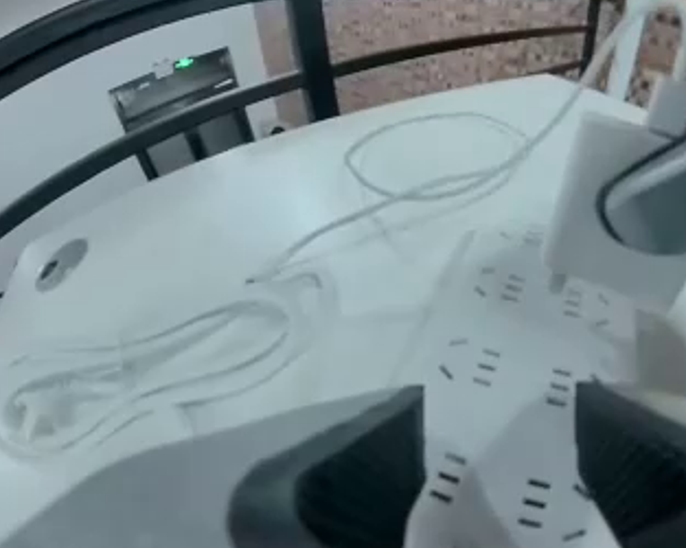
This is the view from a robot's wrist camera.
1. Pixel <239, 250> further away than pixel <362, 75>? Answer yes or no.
no
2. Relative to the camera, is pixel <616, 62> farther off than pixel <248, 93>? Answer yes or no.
yes
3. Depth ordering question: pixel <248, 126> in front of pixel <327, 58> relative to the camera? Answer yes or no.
no
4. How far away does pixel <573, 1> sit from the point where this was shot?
106.0 cm
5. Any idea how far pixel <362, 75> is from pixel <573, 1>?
212.6 cm
